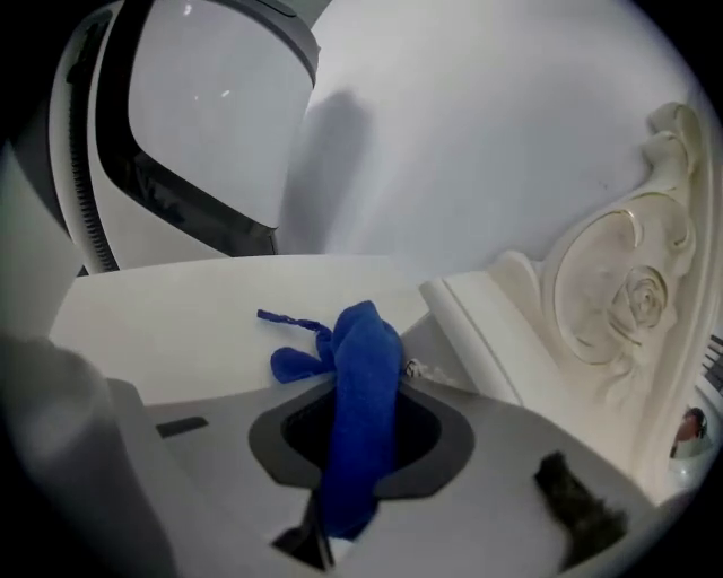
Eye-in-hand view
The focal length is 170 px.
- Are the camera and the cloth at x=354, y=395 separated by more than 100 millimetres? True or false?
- false
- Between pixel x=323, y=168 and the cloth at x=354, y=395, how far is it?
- About 468 millimetres apart.
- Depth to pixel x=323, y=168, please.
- Roughly 372 millimetres.
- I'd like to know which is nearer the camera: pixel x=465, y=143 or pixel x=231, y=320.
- Closer: pixel x=231, y=320
